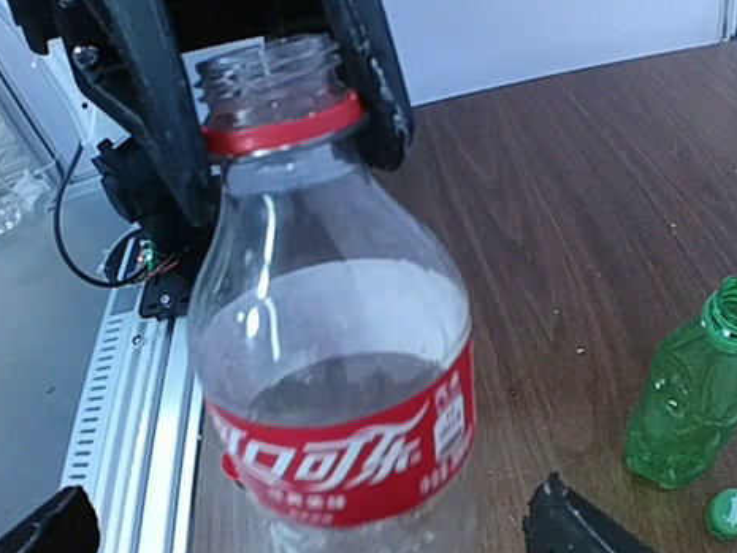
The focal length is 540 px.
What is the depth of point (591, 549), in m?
0.067
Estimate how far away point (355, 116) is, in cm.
8.8
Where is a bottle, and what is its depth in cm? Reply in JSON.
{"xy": [330, 325], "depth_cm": 8.9}
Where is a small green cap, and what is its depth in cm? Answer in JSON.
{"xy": [731, 509], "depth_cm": 21.4}
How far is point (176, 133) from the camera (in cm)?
8.3
